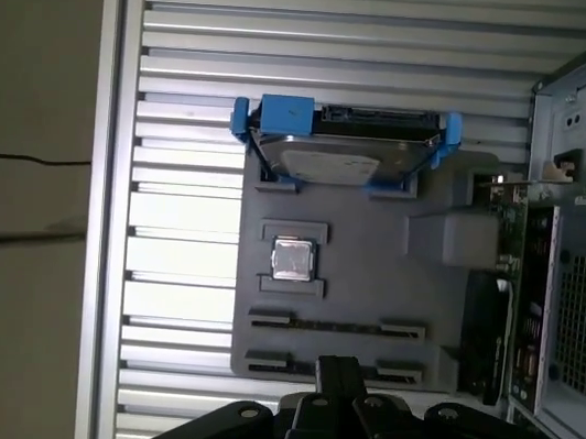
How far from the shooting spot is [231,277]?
37.8 cm

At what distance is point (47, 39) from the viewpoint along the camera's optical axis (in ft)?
4.037

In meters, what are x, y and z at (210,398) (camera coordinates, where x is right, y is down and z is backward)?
(-0.072, 0.158, -0.379)

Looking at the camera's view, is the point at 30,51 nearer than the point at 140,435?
No

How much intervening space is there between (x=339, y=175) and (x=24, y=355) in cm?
125.8

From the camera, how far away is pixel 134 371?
38.2 cm

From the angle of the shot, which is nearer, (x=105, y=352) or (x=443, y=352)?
(x=443, y=352)

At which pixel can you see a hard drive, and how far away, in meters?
[334,153], 0.248 meters

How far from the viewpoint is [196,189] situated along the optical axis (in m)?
0.383

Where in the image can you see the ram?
[483,336]

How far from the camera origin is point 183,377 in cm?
38.0

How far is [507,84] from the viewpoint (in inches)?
14.66

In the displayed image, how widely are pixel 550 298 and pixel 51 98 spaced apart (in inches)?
51.76

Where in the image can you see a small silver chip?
(293, 261)

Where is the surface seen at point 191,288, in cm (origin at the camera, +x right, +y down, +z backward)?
(-8.9, 6.1, -38.1)

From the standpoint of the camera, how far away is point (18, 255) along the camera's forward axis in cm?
121.9

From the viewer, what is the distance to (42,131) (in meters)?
1.226

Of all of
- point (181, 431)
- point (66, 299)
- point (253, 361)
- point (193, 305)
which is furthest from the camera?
point (66, 299)

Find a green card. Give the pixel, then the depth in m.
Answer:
(514, 265), 0.289 m

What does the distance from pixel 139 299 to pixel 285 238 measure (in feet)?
0.466

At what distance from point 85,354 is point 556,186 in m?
0.421
